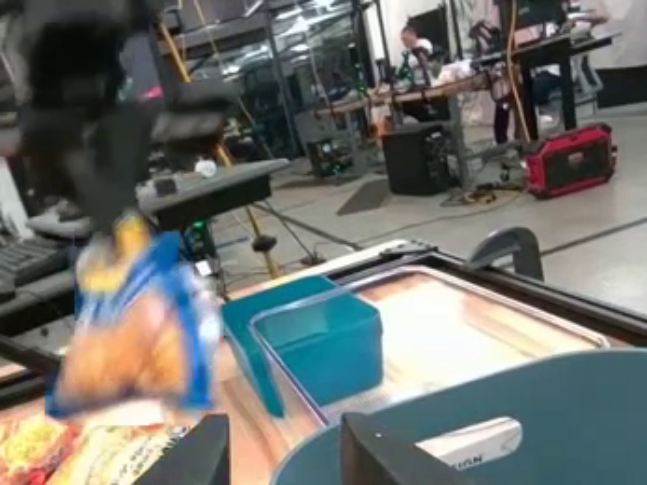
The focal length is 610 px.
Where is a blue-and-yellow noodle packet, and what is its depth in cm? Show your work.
Pixel: (150, 327)
Edge pixels: (129, 398), (148, 228)
Apparent size = √((148 - 129)² + (398 - 228)²) = 171 px
Real size ≈ 9.1 cm
Depth = focal length · real size / apparent size = 610 · 9.1 / 171 = 32.5 cm
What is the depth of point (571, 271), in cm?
270.0
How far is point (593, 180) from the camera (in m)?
3.820
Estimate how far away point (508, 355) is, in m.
0.535
